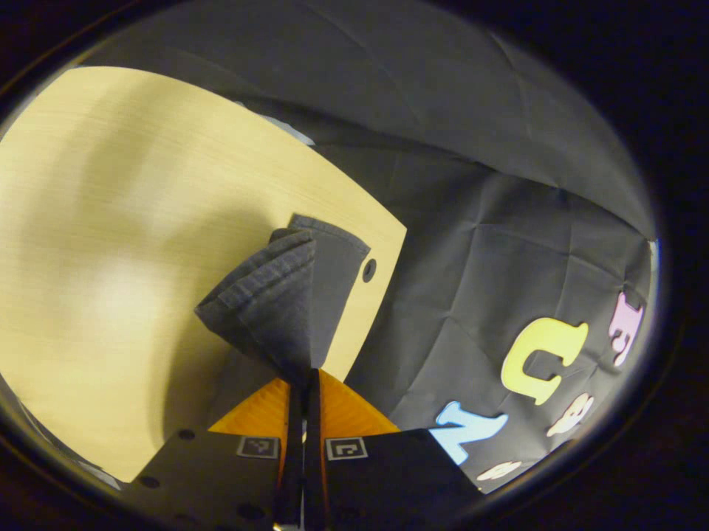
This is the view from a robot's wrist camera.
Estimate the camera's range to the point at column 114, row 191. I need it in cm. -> 11.8 cm
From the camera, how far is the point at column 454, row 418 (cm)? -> 68.0 cm
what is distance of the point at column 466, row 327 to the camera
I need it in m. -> 0.780 m
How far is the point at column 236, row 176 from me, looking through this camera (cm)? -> 22.9 cm
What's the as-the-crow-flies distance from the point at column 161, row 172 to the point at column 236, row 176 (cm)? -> 9.0 cm
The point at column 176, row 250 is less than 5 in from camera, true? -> No
